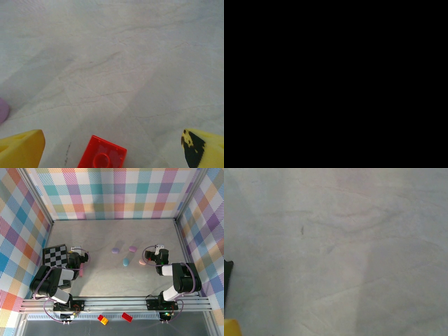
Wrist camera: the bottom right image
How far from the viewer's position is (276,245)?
0.227 m

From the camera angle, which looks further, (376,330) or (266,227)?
(266,227)

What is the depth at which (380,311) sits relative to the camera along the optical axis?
164 mm

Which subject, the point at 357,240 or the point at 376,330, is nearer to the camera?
the point at 376,330

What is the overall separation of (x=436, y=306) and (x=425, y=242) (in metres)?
0.063

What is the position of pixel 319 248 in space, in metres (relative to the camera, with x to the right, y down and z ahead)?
(-0.015, -0.003, 0.214)

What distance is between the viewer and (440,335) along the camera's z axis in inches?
5.73

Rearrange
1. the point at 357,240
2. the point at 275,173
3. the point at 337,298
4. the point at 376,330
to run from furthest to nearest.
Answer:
the point at 275,173
the point at 357,240
the point at 337,298
the point at 376,330

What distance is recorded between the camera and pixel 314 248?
216mm

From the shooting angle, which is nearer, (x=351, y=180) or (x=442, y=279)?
(x=442, y=279)

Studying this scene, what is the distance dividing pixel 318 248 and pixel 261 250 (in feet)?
0.194

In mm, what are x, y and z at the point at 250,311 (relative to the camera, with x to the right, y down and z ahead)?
(-70, 48, 184)

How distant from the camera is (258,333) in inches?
6.70

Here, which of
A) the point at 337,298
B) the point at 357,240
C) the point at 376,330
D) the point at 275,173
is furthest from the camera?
the point at 275,173

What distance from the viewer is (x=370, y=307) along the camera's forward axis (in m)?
0.168

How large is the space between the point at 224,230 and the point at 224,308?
0.103 m

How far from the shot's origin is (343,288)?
18.2 centimetres

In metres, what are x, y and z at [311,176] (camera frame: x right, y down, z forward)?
(-0.033, -0.103, 0.301)

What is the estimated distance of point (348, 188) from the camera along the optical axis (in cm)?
26.9

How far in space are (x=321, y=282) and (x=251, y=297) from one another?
0.198 ft

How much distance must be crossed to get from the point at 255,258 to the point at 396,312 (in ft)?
0.468

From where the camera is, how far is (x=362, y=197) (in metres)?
0.255

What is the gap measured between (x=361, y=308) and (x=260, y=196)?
203 mm
